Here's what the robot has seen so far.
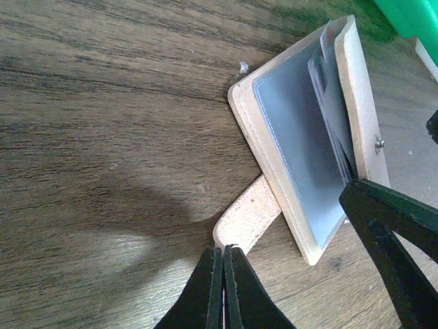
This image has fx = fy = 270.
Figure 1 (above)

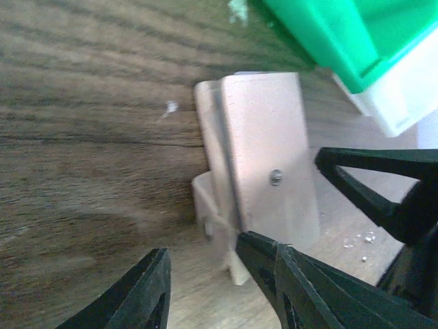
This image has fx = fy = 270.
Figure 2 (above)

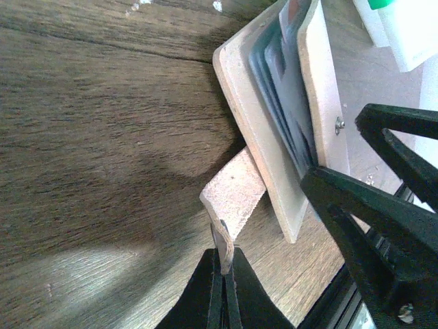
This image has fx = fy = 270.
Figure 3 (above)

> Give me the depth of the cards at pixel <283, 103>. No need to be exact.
Roughly 0.11 meters
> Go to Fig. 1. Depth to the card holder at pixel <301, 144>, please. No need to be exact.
Roughly 0.12 meters
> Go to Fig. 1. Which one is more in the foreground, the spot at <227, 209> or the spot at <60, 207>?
The spot at <60, 207>
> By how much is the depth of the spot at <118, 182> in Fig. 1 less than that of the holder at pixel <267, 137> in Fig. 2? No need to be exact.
0.05 meters
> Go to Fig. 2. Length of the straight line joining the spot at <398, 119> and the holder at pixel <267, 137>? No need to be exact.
Roughly 0.20 meters
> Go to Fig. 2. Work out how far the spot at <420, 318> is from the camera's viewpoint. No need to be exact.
Roughly 0.08 meters
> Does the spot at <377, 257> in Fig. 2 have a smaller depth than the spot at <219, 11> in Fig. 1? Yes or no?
No
